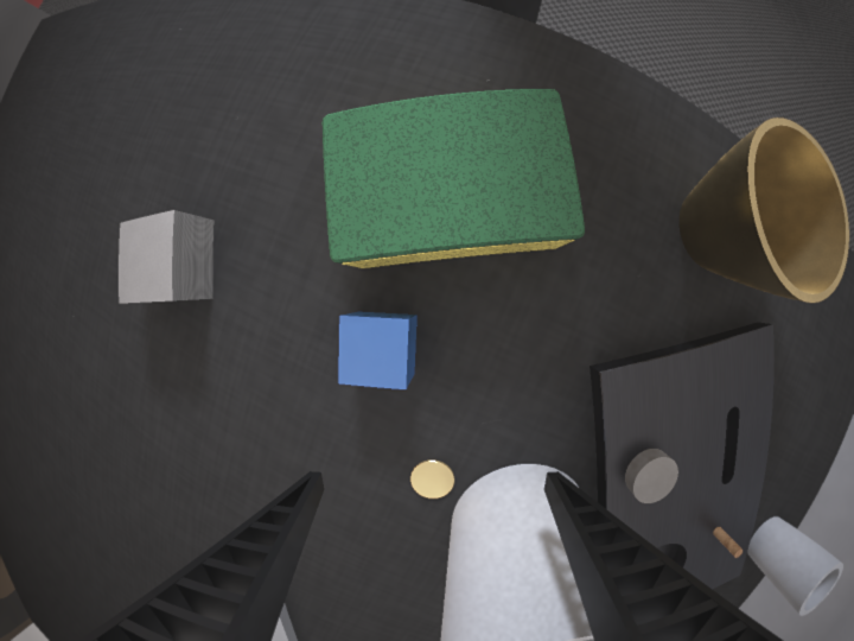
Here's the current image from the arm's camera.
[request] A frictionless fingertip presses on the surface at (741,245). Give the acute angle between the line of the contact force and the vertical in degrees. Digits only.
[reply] 82
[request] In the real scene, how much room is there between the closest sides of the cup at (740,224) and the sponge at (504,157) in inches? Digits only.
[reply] 2.2
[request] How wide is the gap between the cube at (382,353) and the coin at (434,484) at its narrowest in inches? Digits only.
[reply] 1.7
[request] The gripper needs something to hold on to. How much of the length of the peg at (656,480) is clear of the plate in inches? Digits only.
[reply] 0.4
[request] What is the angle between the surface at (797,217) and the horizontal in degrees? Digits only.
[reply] 79
